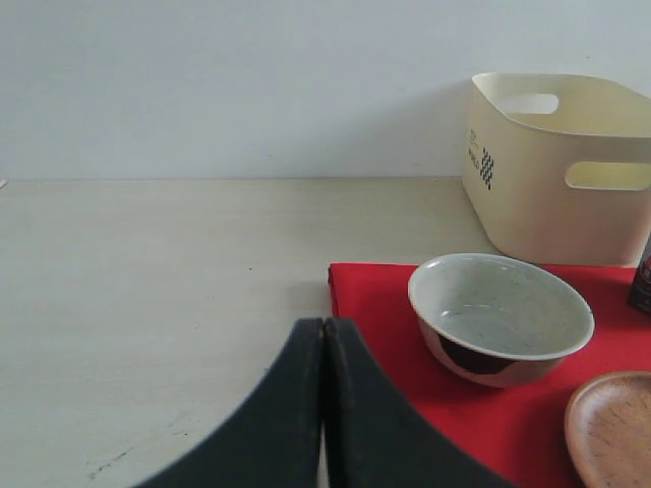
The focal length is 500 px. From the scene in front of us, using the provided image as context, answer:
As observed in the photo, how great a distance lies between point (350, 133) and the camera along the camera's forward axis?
0.642 meters

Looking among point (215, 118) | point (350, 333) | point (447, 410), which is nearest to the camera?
point (350, 333)

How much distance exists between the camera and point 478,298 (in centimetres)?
40.2

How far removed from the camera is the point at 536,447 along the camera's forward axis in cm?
30.9

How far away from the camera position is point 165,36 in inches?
22.53

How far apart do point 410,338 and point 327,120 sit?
33.4 centimetres

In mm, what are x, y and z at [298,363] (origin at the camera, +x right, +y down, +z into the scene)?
(-5, 26, 92)

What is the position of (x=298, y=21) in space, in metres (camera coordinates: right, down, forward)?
(-0.028, -0.226, 0.570)

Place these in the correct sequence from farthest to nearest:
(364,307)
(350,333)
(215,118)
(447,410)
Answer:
(215,118)
(364,307)
(447,410)
(350,333)

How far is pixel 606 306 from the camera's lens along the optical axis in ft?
1.406

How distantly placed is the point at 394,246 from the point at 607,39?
36.1 centimetres

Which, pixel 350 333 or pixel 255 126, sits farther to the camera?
pixel 255 126

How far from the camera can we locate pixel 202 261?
0.499 metres

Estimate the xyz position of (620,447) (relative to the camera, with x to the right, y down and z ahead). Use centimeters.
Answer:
(17.7, 13.5, 30.0)

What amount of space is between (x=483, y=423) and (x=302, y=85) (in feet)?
1.406

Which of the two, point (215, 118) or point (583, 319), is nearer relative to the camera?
point (583, 319)

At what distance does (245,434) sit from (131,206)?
0.574 metres

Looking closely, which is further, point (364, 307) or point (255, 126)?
point (255, 126)

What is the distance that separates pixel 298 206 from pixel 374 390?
20.56 inches

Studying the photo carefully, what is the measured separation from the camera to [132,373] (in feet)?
1.218

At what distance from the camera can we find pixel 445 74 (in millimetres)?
608

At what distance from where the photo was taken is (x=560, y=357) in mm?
303

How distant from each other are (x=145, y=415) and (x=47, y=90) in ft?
1.439
